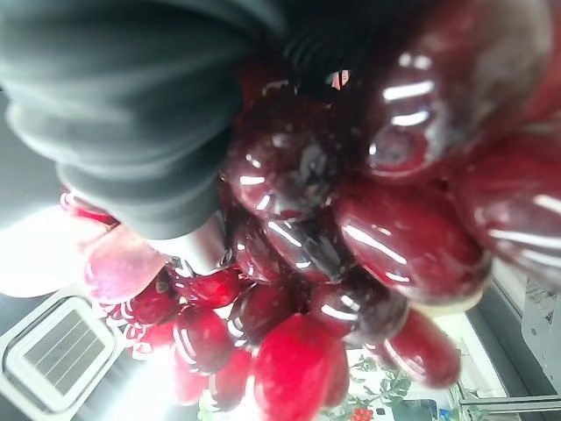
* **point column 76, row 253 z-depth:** 111 mm
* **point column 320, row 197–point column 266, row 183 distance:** 13 mm
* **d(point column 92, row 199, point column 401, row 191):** 70 mm
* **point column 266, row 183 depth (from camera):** 63 mm
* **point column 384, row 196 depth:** 62 mm
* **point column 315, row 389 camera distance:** 82 mm
